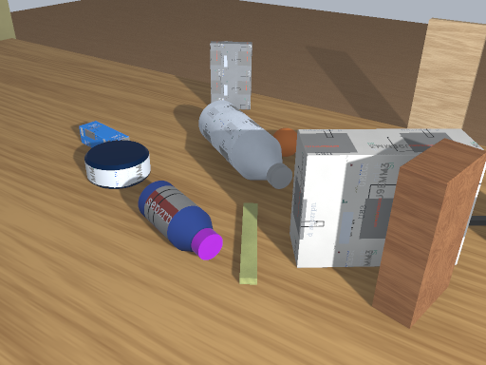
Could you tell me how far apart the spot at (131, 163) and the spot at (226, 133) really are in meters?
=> 0.13 m
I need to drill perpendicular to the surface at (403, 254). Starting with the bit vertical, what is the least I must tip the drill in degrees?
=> 90°
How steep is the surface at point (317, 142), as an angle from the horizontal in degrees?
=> 0°
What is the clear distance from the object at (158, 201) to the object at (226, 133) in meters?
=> 0.10 m
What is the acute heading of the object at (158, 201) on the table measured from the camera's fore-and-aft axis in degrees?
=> 38°
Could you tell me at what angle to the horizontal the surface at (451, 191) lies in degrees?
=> 90°
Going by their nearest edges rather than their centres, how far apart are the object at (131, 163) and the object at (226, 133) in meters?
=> 0.09 m
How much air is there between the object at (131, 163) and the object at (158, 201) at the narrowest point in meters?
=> 0.08 m
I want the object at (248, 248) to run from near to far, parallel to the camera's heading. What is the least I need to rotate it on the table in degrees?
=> 1°
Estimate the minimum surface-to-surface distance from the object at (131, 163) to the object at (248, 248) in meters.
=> 0.15 m
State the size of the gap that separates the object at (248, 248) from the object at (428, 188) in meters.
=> 0.11 m
